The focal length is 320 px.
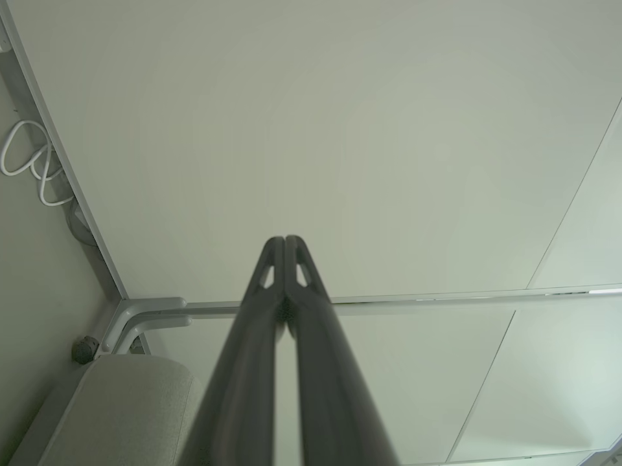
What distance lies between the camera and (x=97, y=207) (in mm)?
730

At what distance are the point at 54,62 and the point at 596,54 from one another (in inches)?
40.93

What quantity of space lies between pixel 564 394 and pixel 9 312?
5.785 feet

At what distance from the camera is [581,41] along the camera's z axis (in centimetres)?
58.7

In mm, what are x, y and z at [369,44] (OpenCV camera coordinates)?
(109, -348, 576)

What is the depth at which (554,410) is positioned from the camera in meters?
1.314

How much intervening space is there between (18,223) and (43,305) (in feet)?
0.632

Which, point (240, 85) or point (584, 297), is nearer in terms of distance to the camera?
point (240, 85)

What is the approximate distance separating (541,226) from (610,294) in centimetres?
37.8

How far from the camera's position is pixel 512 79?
621mm

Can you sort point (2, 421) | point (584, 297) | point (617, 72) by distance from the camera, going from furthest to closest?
point (584, 297)
point (617, 72)
point (2, 421)

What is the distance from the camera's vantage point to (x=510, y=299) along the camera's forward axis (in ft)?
3.116

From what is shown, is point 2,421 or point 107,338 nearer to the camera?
point 2,421

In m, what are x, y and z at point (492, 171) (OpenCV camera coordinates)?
(0.413, -0.142, 0.731)

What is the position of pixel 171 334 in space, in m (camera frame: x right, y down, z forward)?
(-0.447, 0.328, 1.007)

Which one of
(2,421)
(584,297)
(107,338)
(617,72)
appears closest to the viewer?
(2,421)

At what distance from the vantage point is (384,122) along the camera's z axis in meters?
0.657

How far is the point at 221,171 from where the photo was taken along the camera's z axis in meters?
0.697

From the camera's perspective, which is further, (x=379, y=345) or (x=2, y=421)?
(x=379, y=345)

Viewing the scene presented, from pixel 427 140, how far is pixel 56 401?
93.3 centimetres

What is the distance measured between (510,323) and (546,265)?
214 millimetres

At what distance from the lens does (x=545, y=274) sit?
0.920 meters

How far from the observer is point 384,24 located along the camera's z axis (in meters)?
0.559
